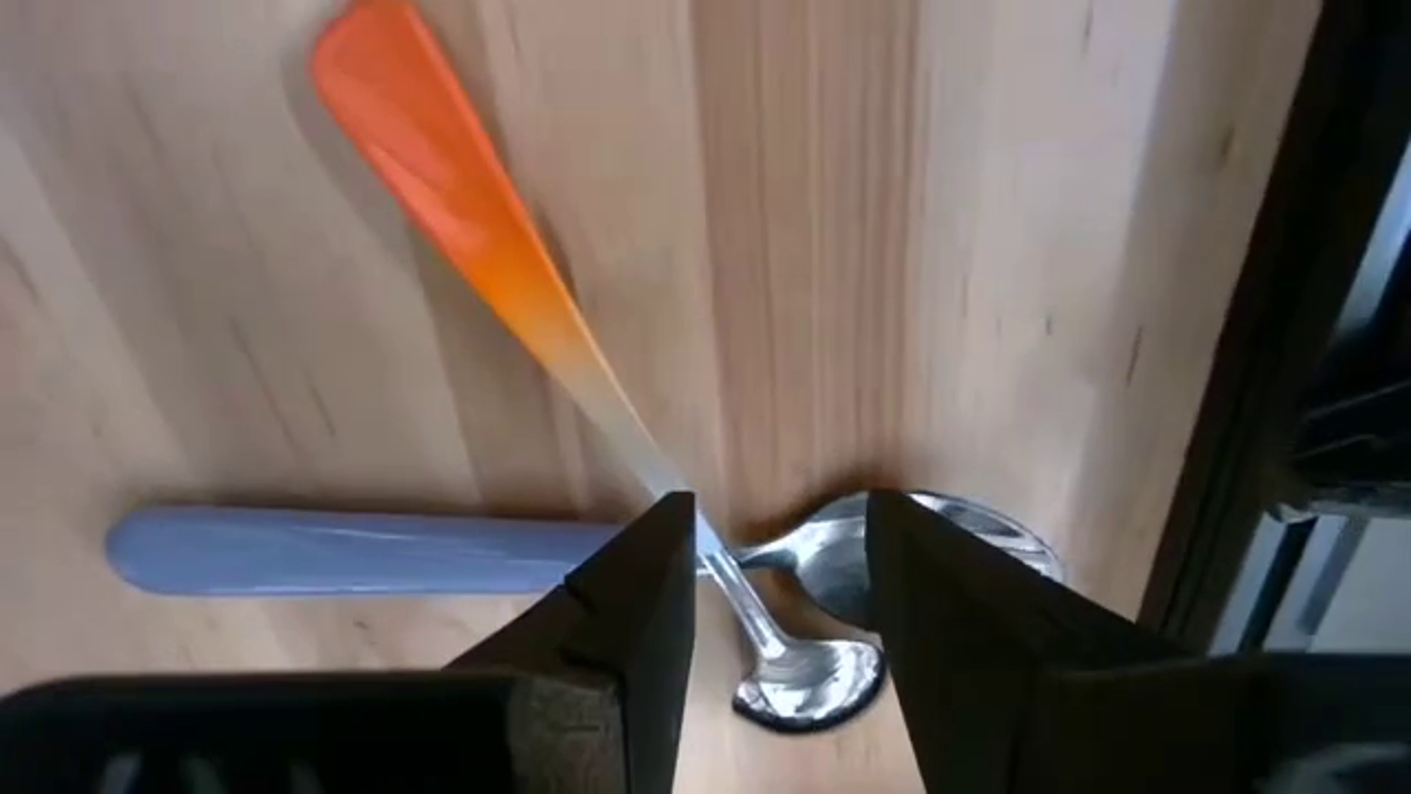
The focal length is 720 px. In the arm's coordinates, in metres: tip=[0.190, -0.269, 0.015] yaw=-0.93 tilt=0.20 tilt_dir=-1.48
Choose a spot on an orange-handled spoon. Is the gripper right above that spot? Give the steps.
Orange-handled spoon: pixel (475, 221)
Spot straight below the gripper: (748, 423)
Offset right in the image ≈ -0.044 m
Offset up in the image ≈ 0.041 m
Image right, in the arm's axes = (cos(yaw), sin(yaw)) = (cos(-0.93), sin(-0.93)) = (0.598, -0.802)
Image up, in the arm's axes = (-sin(yaw), cos(yaw)) = (0.802, 0.598)
Move = offset right × image right + offset up × image up = -0.044 × (0.598, -0.802) + 0.041 × (0.802, 0.598) = (0.007, 0.060) m
Goal = tip + move = (0.190, -0.269) + (0.007, 0.060) = (0.197, -0.209) m
Length of the move = √(0.007² + 0.060²) = 0.060 m
Lined up (within 0.02 m)? 0.060 ≥ 0.02, so no
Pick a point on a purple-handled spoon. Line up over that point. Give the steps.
Purple-handled spoon: pixel (334, 548)
Spot straight below the gripper: (748, 423)
Offset right in the image ≈ -0.076 m
Offset up in the image ≈ -0.015 m
Image right, in the arm's axes = (cos(yaw), sin(yaw)) = (cos(-0.93), sin(-0.93)) = (0.598, -0.802)
Image up, in the arm's axes = (-sin(yaw), cos(yaw)) = (0.802, 0.598)
Move = offset right × image right + offset up × image up = -0.076 × (0.598, -0.802) + (-0.015) × (0.802, 0.598) = (-0.057, 0.052) m
Goal = tip + move = (0.190, -0.269) + (-0.057, 0.052) = (0.133, -0.217) m
Length of the move = √((-0.057)² + 0.052²) = 0.077 m
Lined up before the move (within 0.02 m)? 0.077 ≥ 0.02, so no
